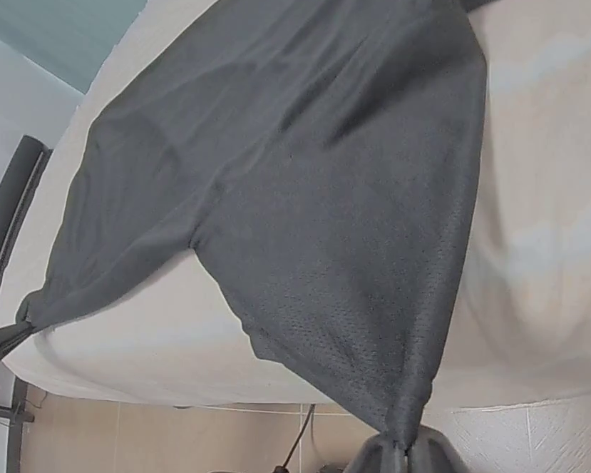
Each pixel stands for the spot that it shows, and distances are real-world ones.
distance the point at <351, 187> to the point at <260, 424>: 67.7 centimeters.
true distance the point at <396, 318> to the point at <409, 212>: 4.0 centimeters.
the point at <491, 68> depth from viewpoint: 13.5 centimeters.
